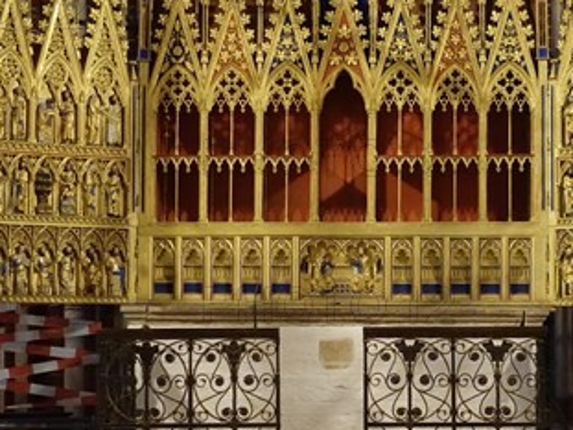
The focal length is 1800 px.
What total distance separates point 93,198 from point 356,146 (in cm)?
210

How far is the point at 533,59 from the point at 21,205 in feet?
13.2

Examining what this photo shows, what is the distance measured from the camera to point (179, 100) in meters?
14.0

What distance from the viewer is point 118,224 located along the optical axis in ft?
45.3

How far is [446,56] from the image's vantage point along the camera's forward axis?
13.8 metres

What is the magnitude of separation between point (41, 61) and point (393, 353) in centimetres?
343

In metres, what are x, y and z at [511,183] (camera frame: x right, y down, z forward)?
(1.74, -0.24, 13.88)

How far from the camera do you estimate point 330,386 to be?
1308 centimetres

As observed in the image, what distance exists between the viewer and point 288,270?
13.8 m

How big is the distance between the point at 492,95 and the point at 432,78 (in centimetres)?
48

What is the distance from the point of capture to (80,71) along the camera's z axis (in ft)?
45.0

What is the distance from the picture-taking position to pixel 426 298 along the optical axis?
13.7 metres

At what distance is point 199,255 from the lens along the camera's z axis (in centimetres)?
1388

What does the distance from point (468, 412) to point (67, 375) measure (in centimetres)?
539

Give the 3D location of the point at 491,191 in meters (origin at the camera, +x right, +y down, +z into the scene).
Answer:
(1.61, -0.19, 14.14)

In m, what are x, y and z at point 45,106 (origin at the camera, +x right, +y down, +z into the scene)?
(-1.80, -0.81, 13.57)

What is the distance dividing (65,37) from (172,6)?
2.98 feet

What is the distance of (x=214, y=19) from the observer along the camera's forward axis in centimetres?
1412
